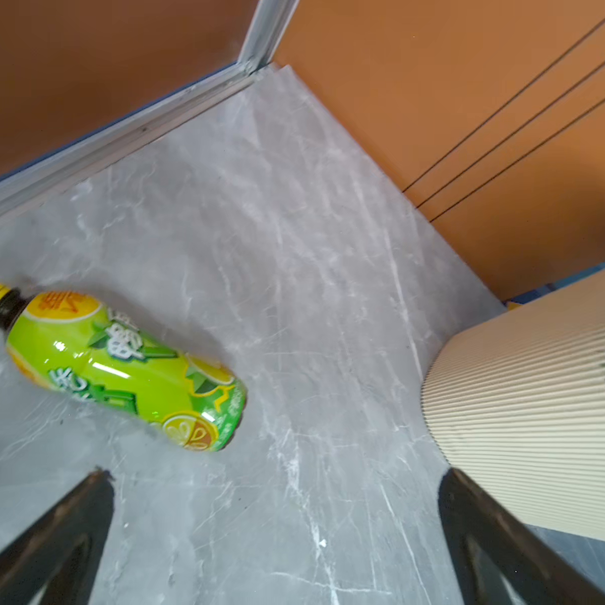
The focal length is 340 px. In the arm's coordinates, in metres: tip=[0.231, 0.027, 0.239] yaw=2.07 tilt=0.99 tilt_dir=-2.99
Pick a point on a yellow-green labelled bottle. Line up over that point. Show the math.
Yellow-green labelled bottle: pixel (79, 347)
Where the gripper would land: (143, 477)
Error right in the picture: about -0.063 m
Error up in the picture: about 0.077 m
Picture right, in the arm's axes = (cos(yaw), sin(yaw)) = (cos(2.07), sin(2.07)) = (-0.479, 0.878)
Picture up, in the arm's axes = (-sin(yaw), cos(yaw)) = (-0.878, -0.479)
Move = error right * picture right + error up * picture up = -0.063 * (-0.479, 0.878) + 0.077 * (-0.878, -0.479) = (-0.037, -0.092) m
Goal = tip + move = (0.231, 0.027) + (-0.037, -0.092) = (0.194, -0.065) m
Length of the move = sqrt((-0.037)^2 + (-0.092)^2) = 0.099 m
Lined up already (within 0.02 m)? 0.099 >= 0.02, so no
